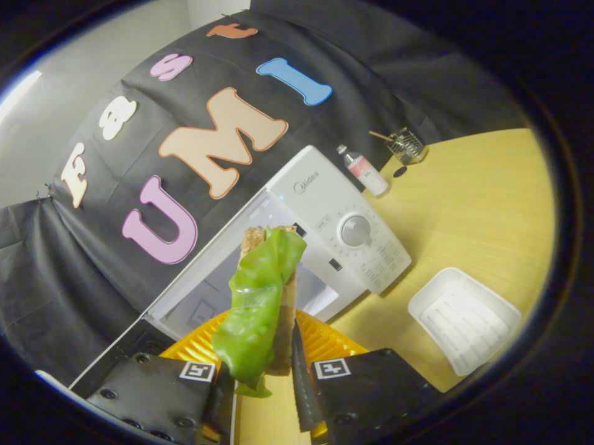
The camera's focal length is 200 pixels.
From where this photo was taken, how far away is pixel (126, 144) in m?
0.490 metres

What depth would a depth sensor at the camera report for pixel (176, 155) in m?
0.532 metres

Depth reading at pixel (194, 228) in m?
0.588 metres

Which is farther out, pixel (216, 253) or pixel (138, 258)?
Pixel (138, 258)

